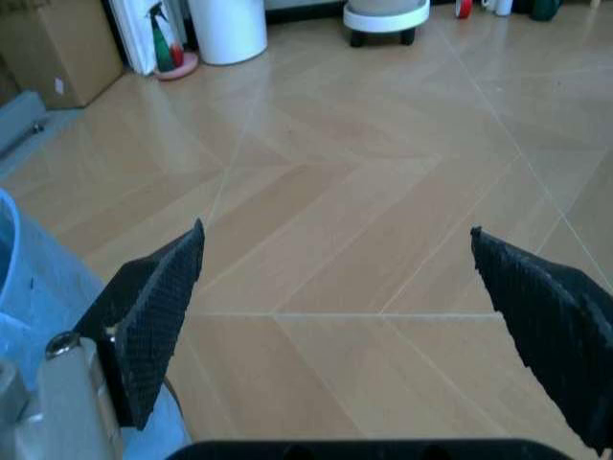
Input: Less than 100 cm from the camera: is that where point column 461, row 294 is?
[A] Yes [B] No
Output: [A] Yes
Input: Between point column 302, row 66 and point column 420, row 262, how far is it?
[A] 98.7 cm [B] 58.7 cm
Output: [A] 98.7 cm
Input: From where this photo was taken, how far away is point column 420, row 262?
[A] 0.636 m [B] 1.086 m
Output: [A] 0.636 m
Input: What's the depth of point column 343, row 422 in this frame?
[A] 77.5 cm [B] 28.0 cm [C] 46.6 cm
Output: [C] 46.6 cm
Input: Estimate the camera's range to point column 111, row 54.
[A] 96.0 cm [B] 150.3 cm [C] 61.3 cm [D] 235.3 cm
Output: [B] 150.3 cm
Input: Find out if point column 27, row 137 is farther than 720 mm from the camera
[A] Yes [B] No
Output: [A] Yes
